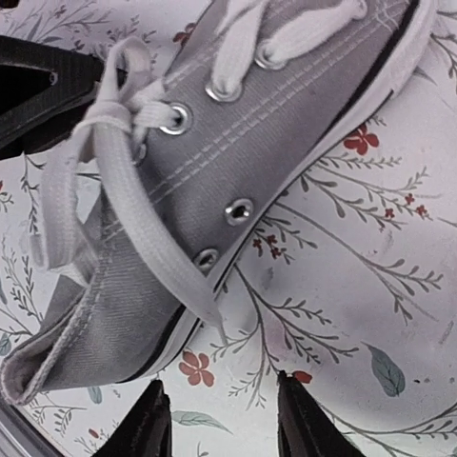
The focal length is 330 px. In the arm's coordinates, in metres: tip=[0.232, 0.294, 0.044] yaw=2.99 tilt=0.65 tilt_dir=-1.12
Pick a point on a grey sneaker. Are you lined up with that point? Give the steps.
Grey sneaker: pixel (271, 81)
Where the gripper would land, going straight down: (259, 356)
Offset right in the picture: about 0.022 m
Offset up in the picture: about 0.089 m
Picture right, in the arm's axes = (cos(yaw), sin(yaw)) = (cos(2.99), sin(2.99)) = (-0.989, 0.151)
Picture up, in the arm's axes = (-sin(yaw), cos(yaw)) = (-0.151, -0.989)
Move = offset right * picture right + offset up * picture up = 0.022 * (-0.989, 0.151) + 0.089 * (-0.151, -0.989) = (-0.035, -0.085) m
Goal = tip + move = (0.232, 0.294) + (-0.035, -0.085) = (0.197, 0.209) m
Distance to move = sqrt((-0.035)^2 + (-0.085)^2) = 0.092 m
Lined up (within 0.02 m)? 0.092 >= 0.02, so no
